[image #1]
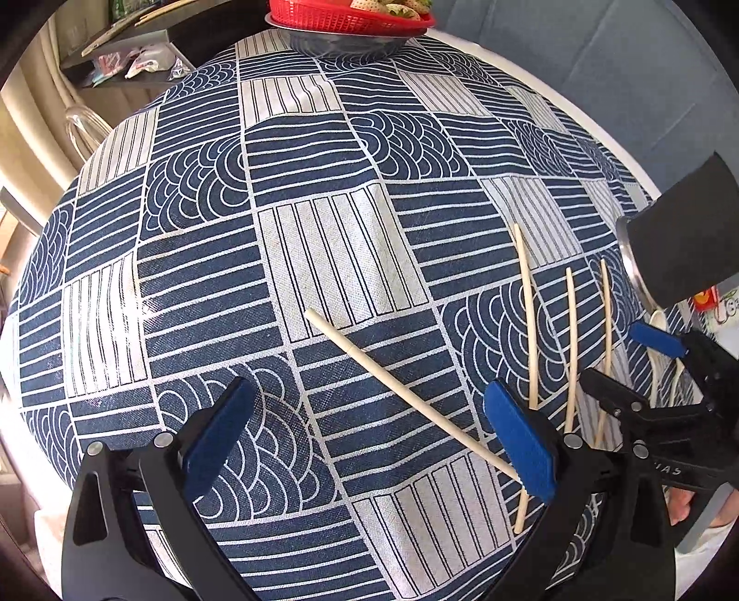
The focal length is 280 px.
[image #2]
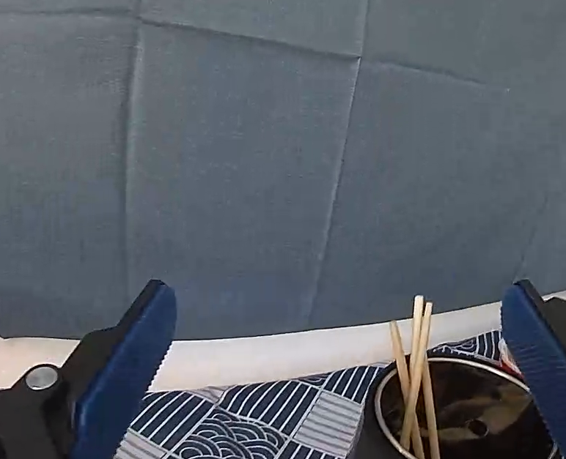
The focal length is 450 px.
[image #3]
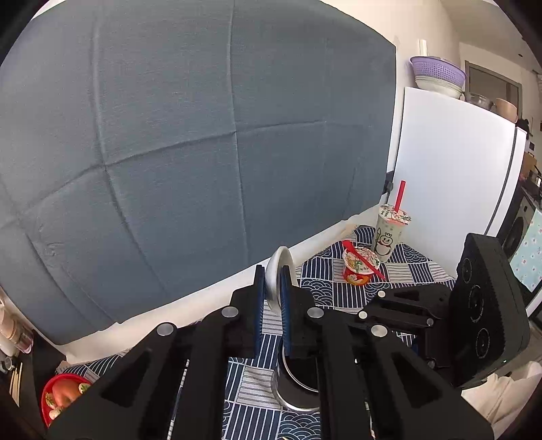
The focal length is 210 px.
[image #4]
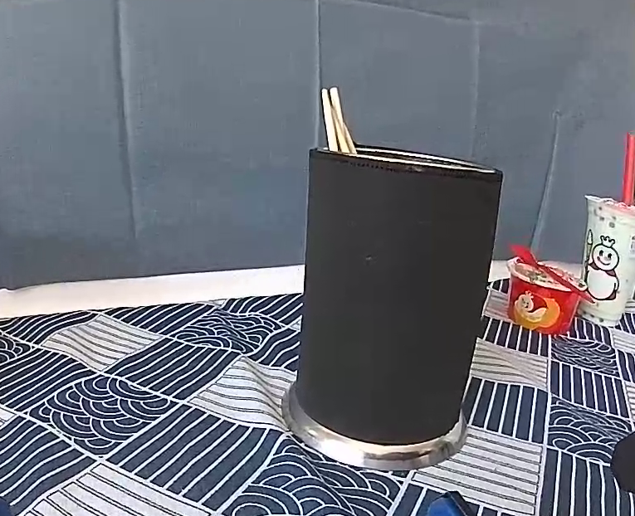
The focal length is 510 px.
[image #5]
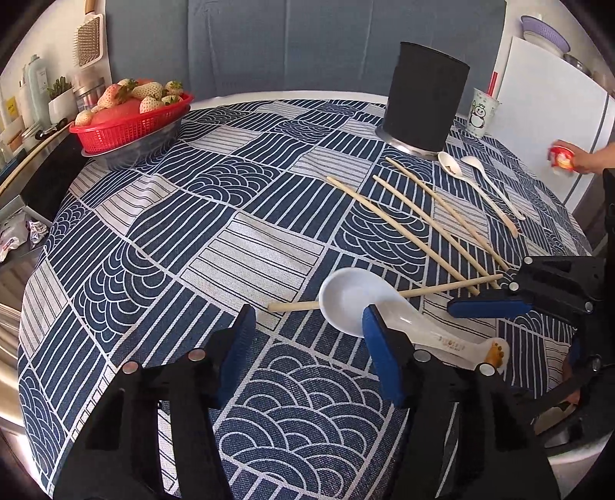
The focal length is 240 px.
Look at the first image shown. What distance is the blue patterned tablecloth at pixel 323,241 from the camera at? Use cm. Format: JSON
{"value_cm": 13.9}
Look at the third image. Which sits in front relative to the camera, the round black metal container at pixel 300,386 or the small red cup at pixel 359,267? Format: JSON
{"value": "round black metal container"}
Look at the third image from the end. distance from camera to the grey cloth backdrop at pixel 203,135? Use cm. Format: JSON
{"value_cm": 27.9}
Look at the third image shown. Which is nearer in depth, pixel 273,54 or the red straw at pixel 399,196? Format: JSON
{"value": "pixel 273,54"}
